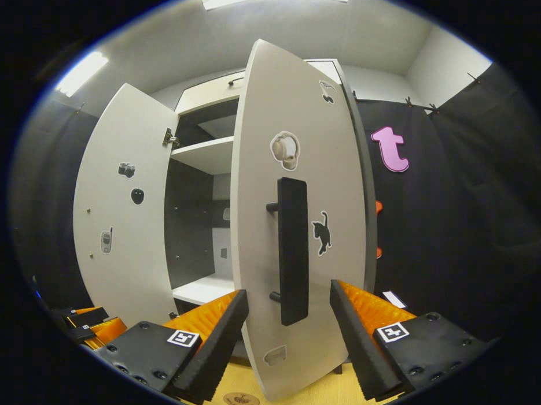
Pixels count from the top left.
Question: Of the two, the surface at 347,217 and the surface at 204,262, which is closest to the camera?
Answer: Looking at the surface at 347,217 and the surface at 204,262, the camera sits closer to the surface at 347,217.

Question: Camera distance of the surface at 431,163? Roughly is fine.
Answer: From the viewpoint of this photo, the surface at 431,163 is 0.65 meters away.

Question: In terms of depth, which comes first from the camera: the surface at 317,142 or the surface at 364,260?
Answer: Of the surface at 317,142 and the surface at 364,260, the shallower in depth is the surface at 317,142.

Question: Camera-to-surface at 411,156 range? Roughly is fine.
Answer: From where the picture was taken, the surface at 411,156 is about 0.69 meters away.

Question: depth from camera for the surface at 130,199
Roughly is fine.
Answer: Measured from the camera, the surface at 130,199 is 0.33 meters away.

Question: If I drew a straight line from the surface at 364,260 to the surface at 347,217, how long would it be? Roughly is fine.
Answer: Between the surface at 364,260 and the surface at 347,217, the distance is 0.10 meters.

